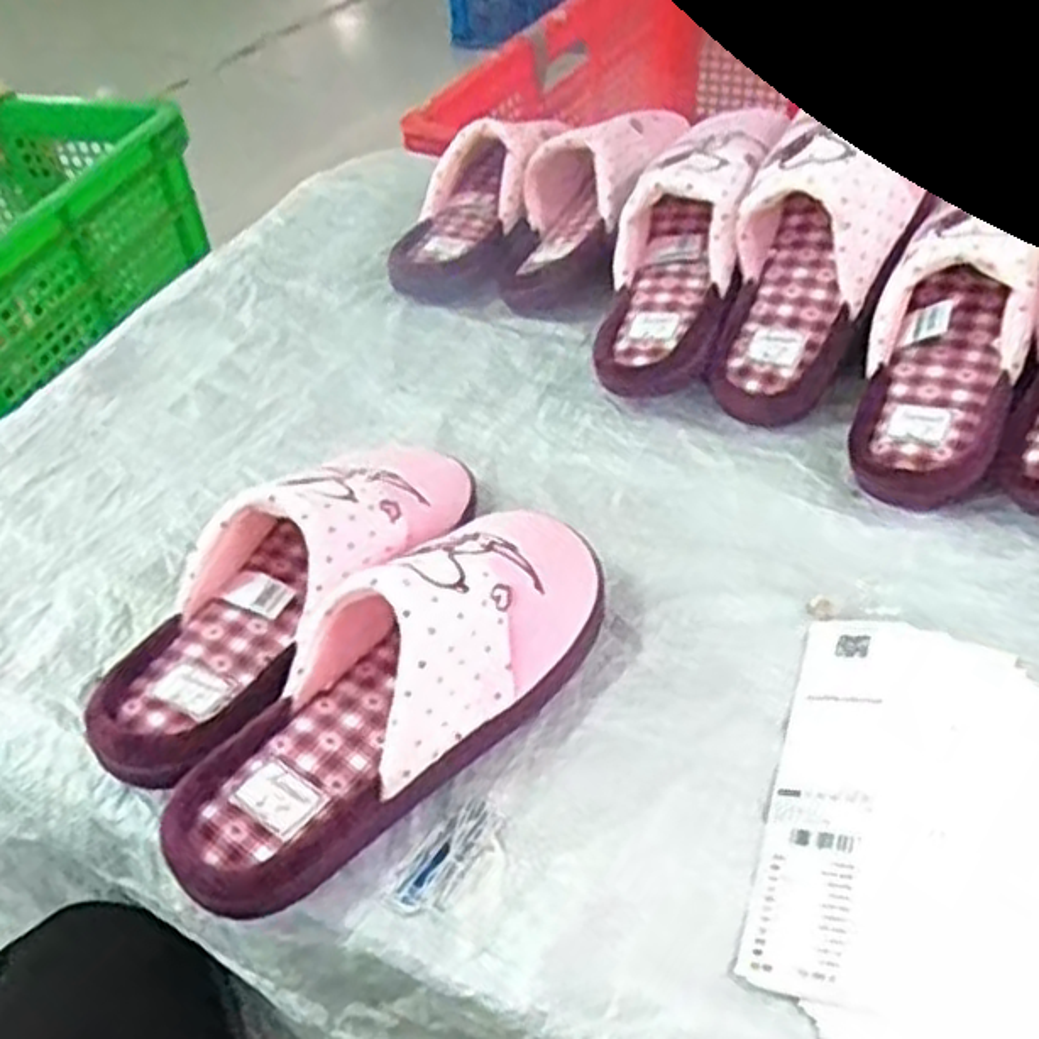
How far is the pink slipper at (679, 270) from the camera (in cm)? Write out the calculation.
Opposite edges: (724, 111), (627, 398)
True size parallel to the image plane ≈ 19.8 cm
Size in the image = √((724 − 627)² + (398 − 111)²) = 303 px
Focal length ≈ 1030 px
Distance from the camera = focal length × true size ÷ size in the image = 1030 × 19.8 ÷ 303 = 67.3 cm
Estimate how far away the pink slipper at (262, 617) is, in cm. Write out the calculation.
Opposite edges: (103, 767), (439, 452)
True size parallel to the image plane ≈ 23.3 cm
Size in the image = √((439 − 103)² + (767 − 452)²) = 461 px
Distance from the camera = focal length × true size ÷ size in the image = 1030 × 23.3 ÷ 461 = 52.1 cm
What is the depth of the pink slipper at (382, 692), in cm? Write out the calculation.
Opposite edges: (168, 867), (583, 536)
True size parallel to the image plane ≈ 23.9 cm
Size in the image = √((583 − 168)² + (867 − 536)²) = 531 px
Distance from the camera = focal length × true size ÷ size in the image = 1030 × 23.9 ÷ 531 = 46.4 cm
